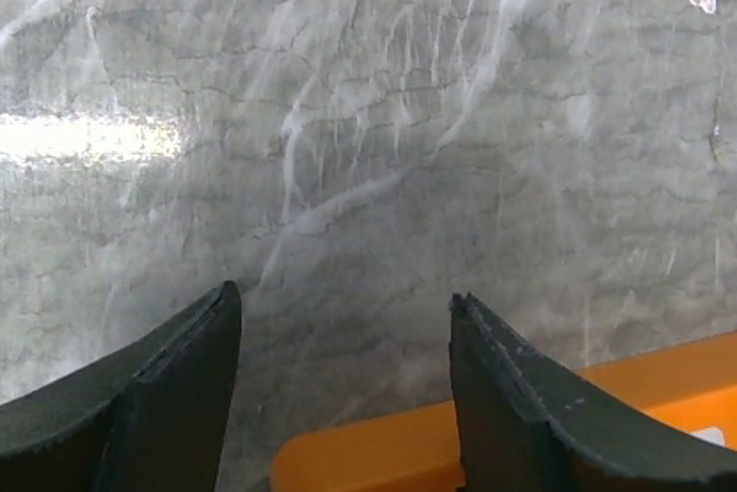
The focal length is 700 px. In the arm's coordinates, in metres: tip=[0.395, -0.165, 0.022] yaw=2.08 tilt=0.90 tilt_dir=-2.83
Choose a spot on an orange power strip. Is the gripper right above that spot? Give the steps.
Orange power strip: pixel (366, 491)
Spot straight below the gripper: (333, 301)
Offset right in the image ≈ 0.000 m
Offset up in the image ≈ -0.032 m
Image right, in the arm's axes = (cos(yaw), sin(yaw)) = (cos(2.08), sin(2.08)) = (-0.487, 0.873)
Image up, in the arm's axes = (-sin(yaw), cos(yaw)) = (-0.873, -0.487)
Move = offset right × image right + offset up × image up = 0.000 × (-0.487, 0.873) + (-0.032) × (-0.873, -0.487) = (0.028, 0.016) m
Target = tip + move = (0.395, -0.165) + (0.028, 0.016) = (0.423, -0.149) m
Distance to move = √(0.028² + 0.016²) = 0.032 m
Lined up (within 0.02 m)? 0.032 ≥ 0.02, so no
